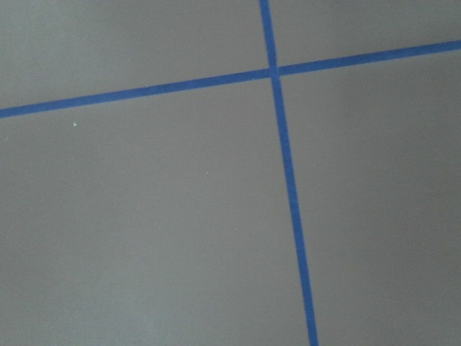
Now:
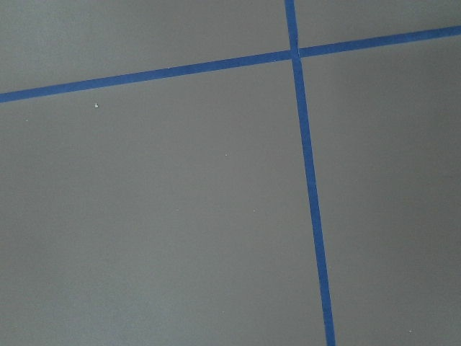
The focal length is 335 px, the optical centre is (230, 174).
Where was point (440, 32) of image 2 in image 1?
[421, 49]
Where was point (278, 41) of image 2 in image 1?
[257, 60]
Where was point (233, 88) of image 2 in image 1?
[211, 107]
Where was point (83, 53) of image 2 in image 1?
[60, 72]
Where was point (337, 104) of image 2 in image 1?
[317, 123]
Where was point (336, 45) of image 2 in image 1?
[316, 63]
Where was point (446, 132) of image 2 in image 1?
[427, 150]
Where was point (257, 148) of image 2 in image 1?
[237, 167]
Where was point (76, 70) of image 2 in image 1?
[54, 89]
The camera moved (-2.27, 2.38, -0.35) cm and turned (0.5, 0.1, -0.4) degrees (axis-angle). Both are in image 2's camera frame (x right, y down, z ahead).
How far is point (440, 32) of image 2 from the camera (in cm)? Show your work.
Match in image 1: (421, 49)
Lens distortion: small
Without the rotation = (421, 49) rotated by (-0.5, -0.1, 0.4) degrees = (420, 54)
Shift in y = 54 - 32 = 22 px
Pixels from centre = 54 - 174 = -120 px
Depth = (focal length × move down - pixels from centre × move ahead) / shift = (335 × 2.38 - (-120) × (-0.35)) / 22 = (797.3 - 42) / 22 = 755.3 / 22 = 34.3 cm
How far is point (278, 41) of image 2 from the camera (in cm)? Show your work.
Match in image 1: (257, 60)
Lens distortion: small
Without the rotation = (257, 60) rotated by (-0.5, -0.1, 0.4) degrees = (257, 63)
Shift in y = 63 - 41 = 22 px
Pixels from centre = 63 - 174 = -111 px
Depth = (focal length × move down - pixels from centre × move ahead) / shift = (335 × 2.38 - (-111) × (-0.35)) / 22 = (797.3 - 38.85) / 22 = 758.45 / 22 = 34.5 cm
